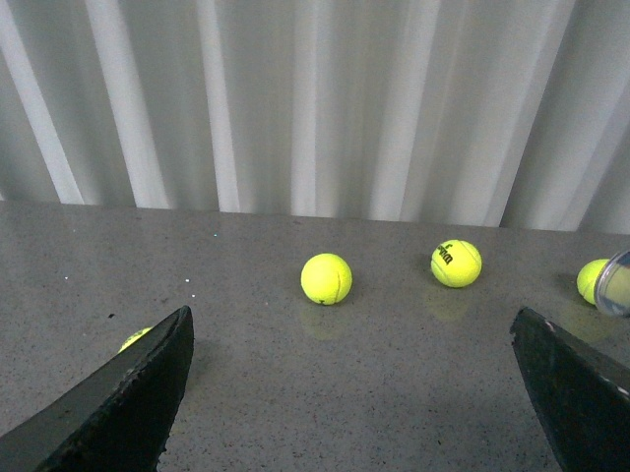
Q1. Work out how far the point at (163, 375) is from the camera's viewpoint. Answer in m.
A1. 0.083

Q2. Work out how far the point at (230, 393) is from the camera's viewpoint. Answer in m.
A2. 0.403

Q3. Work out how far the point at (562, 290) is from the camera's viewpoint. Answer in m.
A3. 0.583

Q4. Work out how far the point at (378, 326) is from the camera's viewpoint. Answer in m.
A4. 0.498

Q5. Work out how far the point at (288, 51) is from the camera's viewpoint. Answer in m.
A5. 0.591

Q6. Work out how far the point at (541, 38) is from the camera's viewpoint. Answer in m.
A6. 0.558

